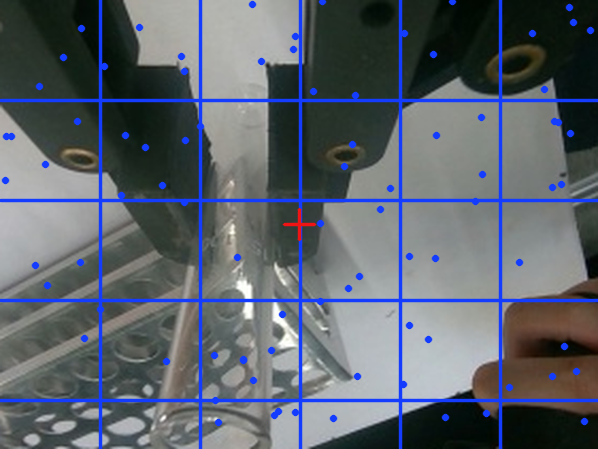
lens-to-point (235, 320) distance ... 73 mm
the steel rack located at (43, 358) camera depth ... 190 mm
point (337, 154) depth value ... 74 mm
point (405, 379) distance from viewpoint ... 386 mm
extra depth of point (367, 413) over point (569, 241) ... 110 mm
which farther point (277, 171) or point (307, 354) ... Point (307, 354)
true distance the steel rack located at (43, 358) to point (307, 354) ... 114 mm
